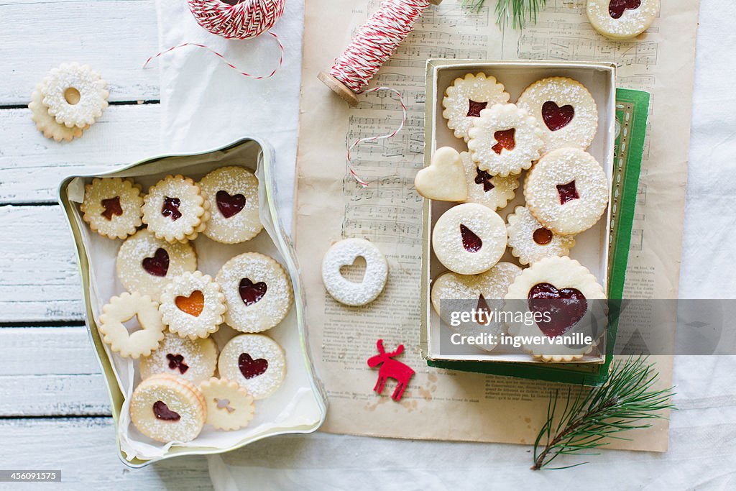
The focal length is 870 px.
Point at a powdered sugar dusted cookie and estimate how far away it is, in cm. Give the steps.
Location: (557, 307)
Endpoints: (543, 259), (573, 359)
Size in pixels = √((573 − 543)² + (359 − 259)²) = 104 px
Real size ≈ 7.4 cm
Distance from the camera = focal length × real size / size in pixels = 870 × 7.4 / 104 = 61.9 cm
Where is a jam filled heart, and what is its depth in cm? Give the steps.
Location: (556, 308)
Endpoints: (527, 299), (583, 315)
Size in pixels = √((583 − 527)² + (315 − 299)²) = 58 px
Real size ≈ 4.2 cm
Distance from the camera = focal length × real size / size in pixels = 870 × 4.2 / 58 = 63.0 cm
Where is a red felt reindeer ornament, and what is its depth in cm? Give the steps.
Location: (391, 370)
Endpoints: (378, 339), (400, 398)
Size in pixels = √((400 − 378)² + (398 − 339)²) = 63 px
Real size ≈ 5.0 cm
Distance from the camera = focal length × real size / size in pixels = 870 × 5.0 / 63 = 69.0 cm
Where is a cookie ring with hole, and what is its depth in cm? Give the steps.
Location: (347, 259)
Endpoints: (339, 241), (369, 303)
Size in pixels = √((369 − 339)² + (303 − 241)²) = 69 px
Real size ≈ 5.3 cm
Distance from the camera = focal length × real size / size in pixels = 870 × 5.3 / 69 = 66.8 cm
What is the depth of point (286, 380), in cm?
68.9
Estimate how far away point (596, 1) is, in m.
0.665
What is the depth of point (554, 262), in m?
0.617
